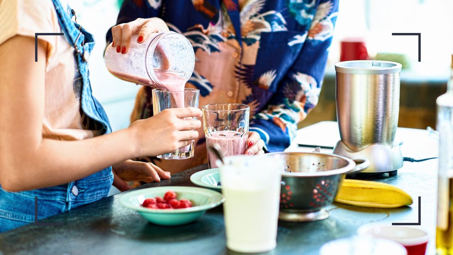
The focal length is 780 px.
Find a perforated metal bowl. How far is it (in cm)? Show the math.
Location: (312, 183)
Endpoints: (278, 217), (363, 159)
Size in the image = √((363 − 278)² + (217 − 159)²) = 103 px
Physical size ≈ 18.4 cm
Depth = focal length × physical size / size in the image = 780 × 18.4 / 103 = 139.3 cm
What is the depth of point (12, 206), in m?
1.522
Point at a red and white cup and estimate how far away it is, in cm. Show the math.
Location: (399, 236)
Endpoints: (359, 227), (426, 243)
Size in the image = √((426 − 359)² + (243 − 227)²) = 69 px
Physical size ≈ 11.0 cm
Depth = focal length × physical size / size in the image = 780 × 11.0 / 69 = 124.3 cm
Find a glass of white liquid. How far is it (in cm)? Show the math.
Location: (251, 201)
Endpoints: (251, 156), (251, 252)
Size in the image = 252 − 156 = 96 px
Physical size ≈ 15.3 cm
Depth = focal length × physical size / size in the image = 780 × 15.3 / 96 = 124.3 cm
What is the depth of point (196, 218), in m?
1.391
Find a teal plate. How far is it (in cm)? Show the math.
Location: (173, 215)
Endpoints: (121, 204), (223, 200)
Size in the image = √((223 − 121)² + (204 − 200)²) = 102 px
Physical size ≈ 18.5 cm
Depth = focal length × physical size / size in the image = 780 × 18.5 / 102 = 141.5 cm
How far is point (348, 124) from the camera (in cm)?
170.6
